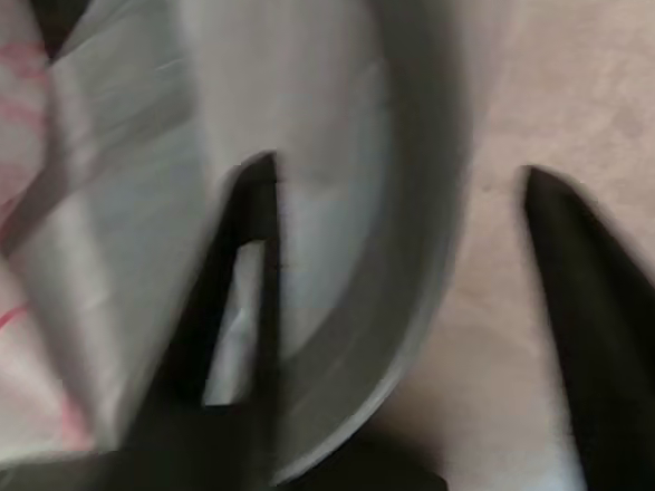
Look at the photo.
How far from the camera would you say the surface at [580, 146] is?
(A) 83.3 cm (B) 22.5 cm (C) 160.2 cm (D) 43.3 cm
D
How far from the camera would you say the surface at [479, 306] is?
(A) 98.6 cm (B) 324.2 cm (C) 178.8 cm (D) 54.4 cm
D
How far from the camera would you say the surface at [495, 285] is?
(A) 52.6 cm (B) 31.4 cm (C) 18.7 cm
A
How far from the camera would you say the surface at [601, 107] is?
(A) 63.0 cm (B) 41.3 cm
B
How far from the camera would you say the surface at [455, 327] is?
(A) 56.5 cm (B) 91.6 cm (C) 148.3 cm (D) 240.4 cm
A
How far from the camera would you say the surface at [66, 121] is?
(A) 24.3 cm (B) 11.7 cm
A
